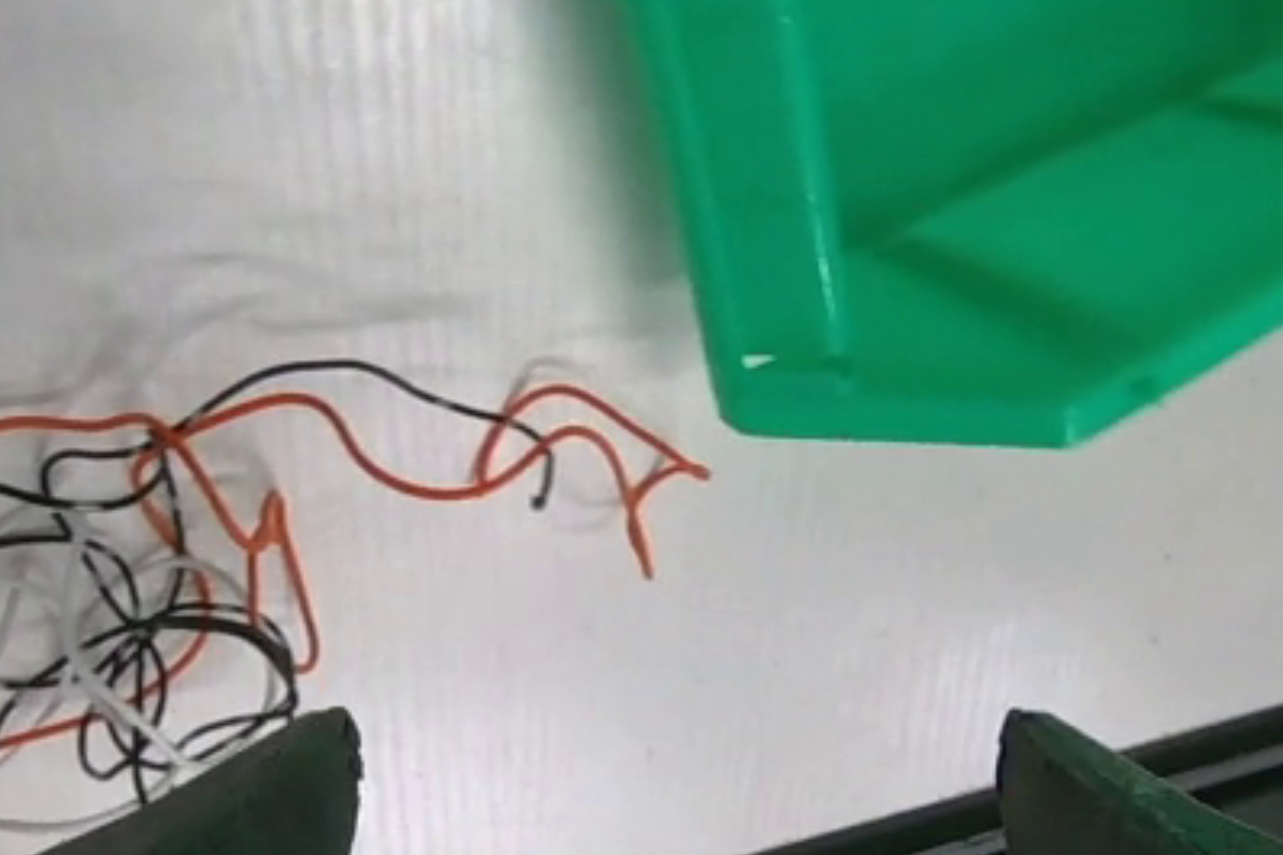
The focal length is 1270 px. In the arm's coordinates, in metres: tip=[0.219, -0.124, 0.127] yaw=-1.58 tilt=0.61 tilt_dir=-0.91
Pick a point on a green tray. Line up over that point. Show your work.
Green tray: pixel (1055, 88)
Where the gripper would land: (381, 407)
Error right in the picture ≈ 0.155 m
Error up in the picture ≈ 0.047 m
Picture right, in the arm's axes = (cos(yaw), sin(yaw)) = (cos(-1.58), sin(-1.58)) = (-0.009, -1.000)
Picture up, in the arm's axes = (-sin(yaw), cos(yaw)) = (1.000, -0.009)
Move = error right × picture right + error up × picture up = 0.155 × (-0.009, -1.000) + 0.047 × (1.000, -0.009) = (0.046, -0.155) m
Goal = tip + move = (0.219, -0.124) + (0.046, -0.155) = (0.265, -0.279) m
Distance to move = √(0.046² + (-0.155)²) = 0.162 m
Lined up to begin with (within 0.02 m)? 0.162 ≥ 0.02, so no
